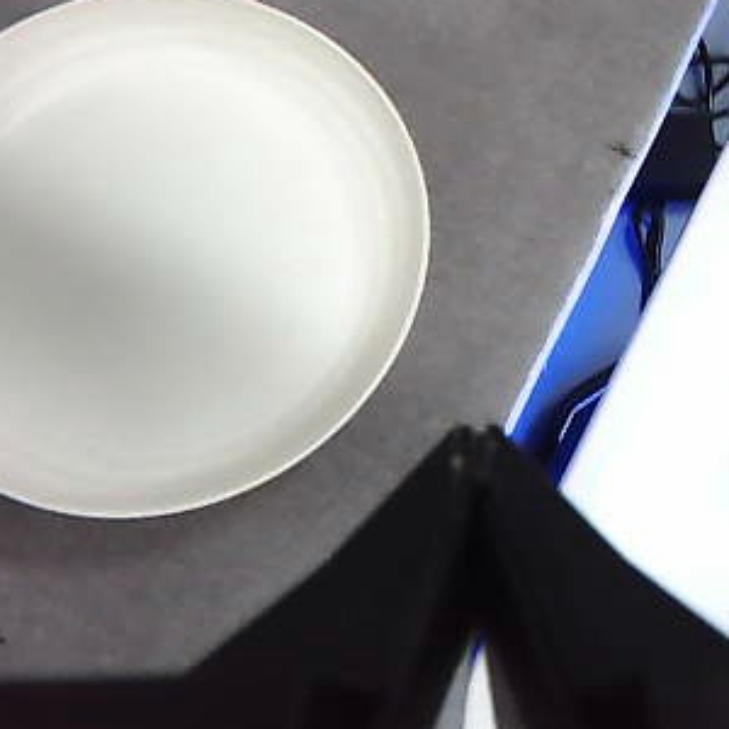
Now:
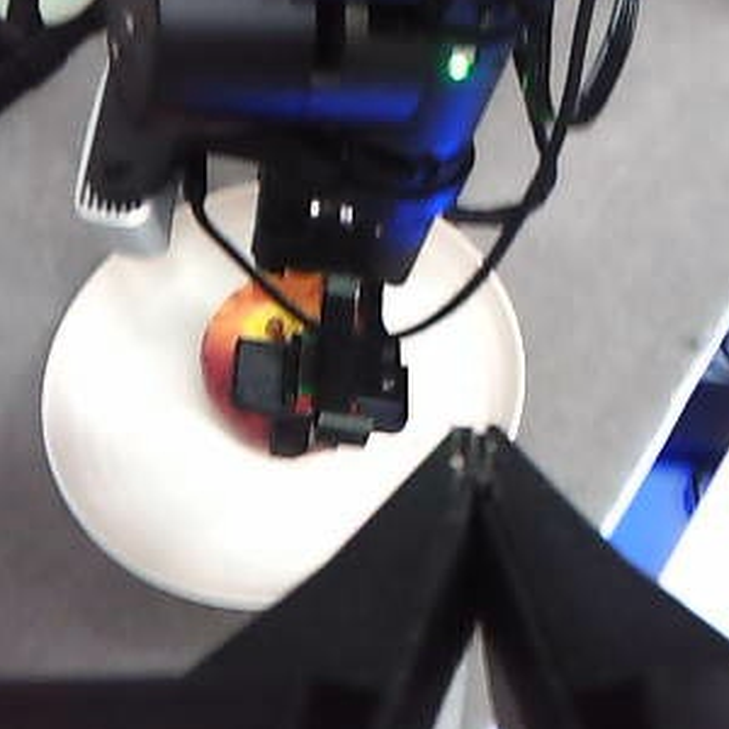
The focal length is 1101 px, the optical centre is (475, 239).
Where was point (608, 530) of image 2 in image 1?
[537, 375]
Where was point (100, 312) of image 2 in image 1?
out of view
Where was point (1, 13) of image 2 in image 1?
out of view
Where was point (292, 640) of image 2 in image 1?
on the gripper
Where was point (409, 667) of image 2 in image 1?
on the gripper
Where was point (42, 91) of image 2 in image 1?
out of view
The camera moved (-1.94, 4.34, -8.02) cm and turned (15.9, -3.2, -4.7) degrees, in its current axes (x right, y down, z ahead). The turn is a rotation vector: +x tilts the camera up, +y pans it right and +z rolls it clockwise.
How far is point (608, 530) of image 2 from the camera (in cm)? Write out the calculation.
Same point in image 1: (537, 375)
Lens distortion: small
Corrected for the turn = (537, 375) rotated by (-15.9, 3.2, 4.7) degrees = (581, 714)
Parallax in y = 714 - 530 = 184 px
Pixels from centre = 714 - 239 = 475 px
Depth = (focal length × move down - pixels from centre × move ahead) / parallax = (1101 × 4.34 - 475 × (-8.02)) / 184 = (4778.34 - (-3809.5)) / 184 = 8587.84 / 184 = 46.7 cm
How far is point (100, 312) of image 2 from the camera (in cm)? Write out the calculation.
Same point in image 1: out of view, so can't triangulate
Depth by eye ≈ 48.5 cm
